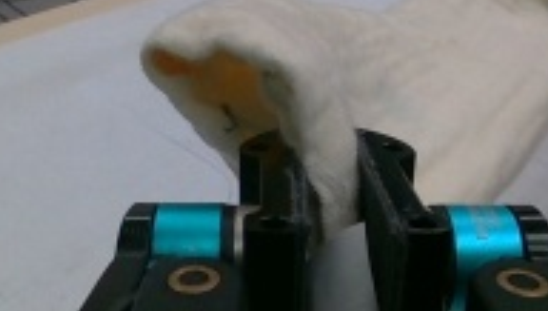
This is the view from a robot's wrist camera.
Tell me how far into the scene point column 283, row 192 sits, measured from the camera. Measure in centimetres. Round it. 9 centimetres
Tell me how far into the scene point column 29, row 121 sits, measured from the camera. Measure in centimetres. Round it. 34 centimetres
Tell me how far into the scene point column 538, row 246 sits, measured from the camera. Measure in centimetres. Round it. 8 centimetres
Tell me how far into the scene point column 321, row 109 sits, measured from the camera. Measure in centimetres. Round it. 11 centimetres
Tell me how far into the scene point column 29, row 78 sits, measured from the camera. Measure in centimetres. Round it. 38 centimetres
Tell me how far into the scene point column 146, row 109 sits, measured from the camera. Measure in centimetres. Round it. 36 centimetres
